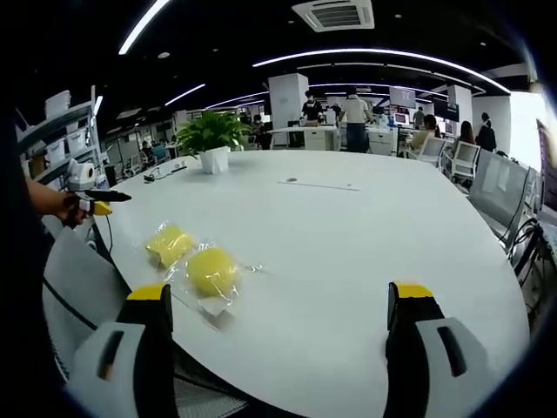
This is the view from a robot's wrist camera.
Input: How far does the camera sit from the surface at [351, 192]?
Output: Approximately 53.5 cm.
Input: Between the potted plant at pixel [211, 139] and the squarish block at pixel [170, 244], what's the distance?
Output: Approximately 62.7 cm.
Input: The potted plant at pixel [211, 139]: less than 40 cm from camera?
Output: No.
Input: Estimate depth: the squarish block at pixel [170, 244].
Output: Approximately 31.6 cm.
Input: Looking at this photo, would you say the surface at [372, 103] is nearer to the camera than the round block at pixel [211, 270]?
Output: No.
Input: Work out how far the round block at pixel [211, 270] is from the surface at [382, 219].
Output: Approximately 37.3 cm.
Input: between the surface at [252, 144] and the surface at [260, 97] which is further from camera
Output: The surface at [260, 97].
